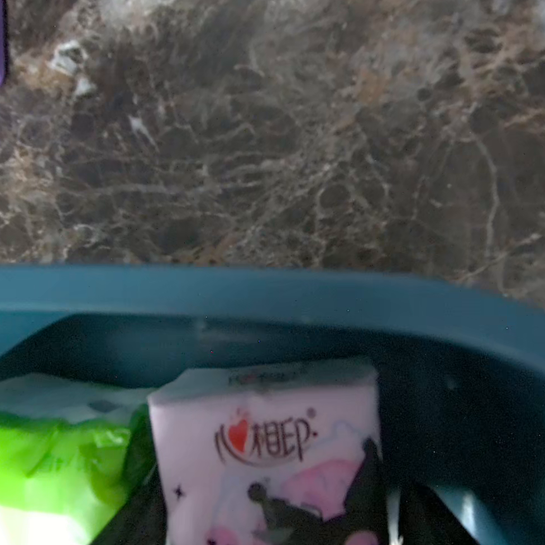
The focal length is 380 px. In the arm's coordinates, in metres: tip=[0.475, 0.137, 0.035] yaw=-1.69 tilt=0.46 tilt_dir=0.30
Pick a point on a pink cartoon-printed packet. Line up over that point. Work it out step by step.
Pink cartoon-printed packet: at (271, 492)
Where the gripper would land: (280, 498)
Gap right in the image ≈ 0.002 m
Gap up in the image ≈ 0.014 m
Image right, in the arm's axes = (cos(yaw), sin(yaw)) = (cos(-1.69), sin(-1.69)) = (-0.119, -0.993)
Image up, in the arm's axes = (-sin(yaw), cos(yaw)) = (0.993, -0.119)
Move = gap right × image right + gap up × image up = 0.002 × (-0.119, -0.993) + 0.014 × (0.993, -0.119) = (0.014, -0.004) m
New position = tip + move = (0.475, 0.137) + (0.014, -0.004) = (0.489, 0.133) m
Length of the move = √(0.014² + (-0.004)²) = 0.015 m
Lined up already (within 0.02 m)? 0.015 < 0.02, so yes
